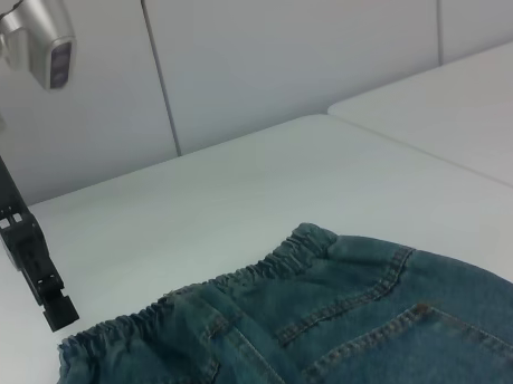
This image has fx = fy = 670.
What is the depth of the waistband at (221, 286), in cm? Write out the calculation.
Actual span ≈ 23.0 cm
Endpoints: (62, 364), (332, 233)
Span in pixels = √((332 - 62)² + (364 - 233)²) = 300 px
Distance = focal length × actual span / span in pixels = 670 × 23.0 / 300 = 51.4 cm
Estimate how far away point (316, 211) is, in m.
0.642
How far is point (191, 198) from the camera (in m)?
0.739
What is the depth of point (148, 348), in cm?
47.5
